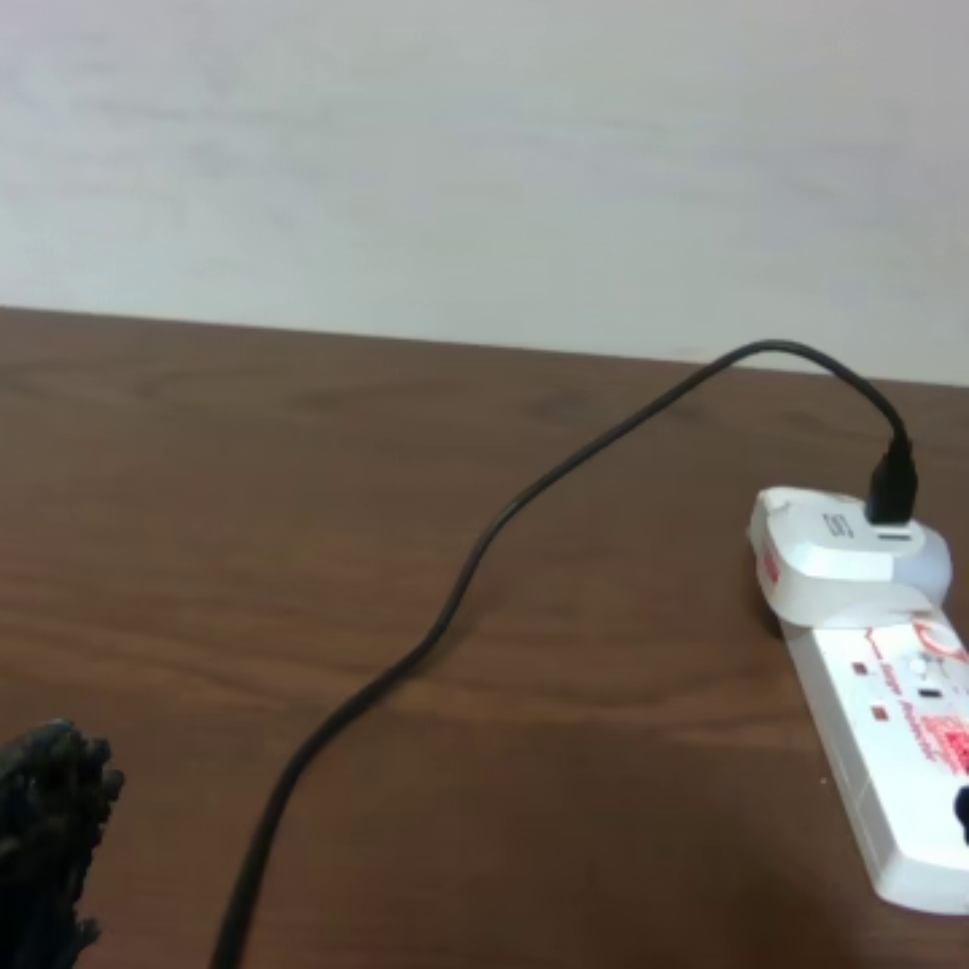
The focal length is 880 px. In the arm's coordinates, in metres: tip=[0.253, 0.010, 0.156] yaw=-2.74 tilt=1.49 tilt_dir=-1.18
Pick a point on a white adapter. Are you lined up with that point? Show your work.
White adapter: at (854, 577)
Going straight down, the gripper lands: below the picture
Offset right in the picture ≈ 0.133 m
Offset up in the picture ≈ 0.203 m
Picture right, in the arm's axes = (cos(yaw), sin(yaw)) = (cos(-2.74), sin(-2.74)) = (-0.920, -0.391)
Picture up, in the arm's axes = (-sin(yaw), cos(yaw)) = (0.391, -0.920)
Move = offset right × picture right + offset up × picture up = 0.133 × (-0.920, -0.391) + 0.203 × (0.391, -0.920) = (-0.043, -0.239) m
Target = tip + move = (0.253, 0.010) + (-0.043, -0.239) = (0.210, -0.229) m
Length of the move = √((-0.043)² + (-0.239)²) = 0.243 m
Lined up (within 0.02 m)? 0.243 ≥ 0.02, so no
